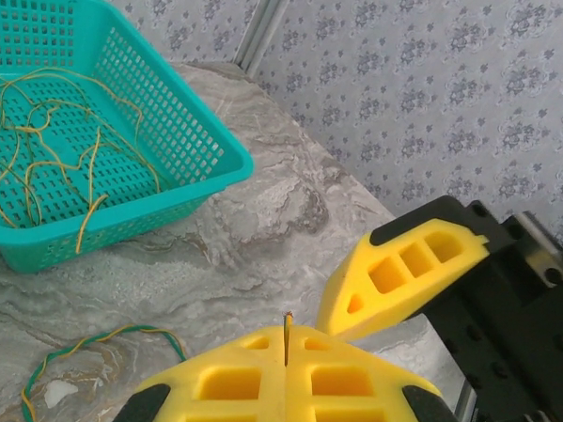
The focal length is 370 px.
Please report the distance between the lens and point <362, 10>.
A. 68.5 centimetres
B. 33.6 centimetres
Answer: A
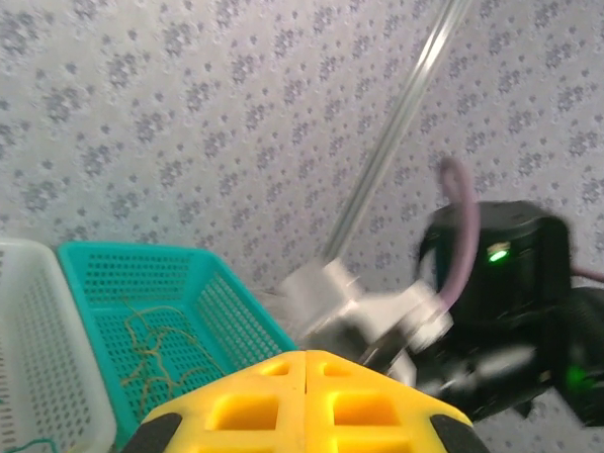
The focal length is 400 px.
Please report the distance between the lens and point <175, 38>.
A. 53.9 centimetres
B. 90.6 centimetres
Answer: A
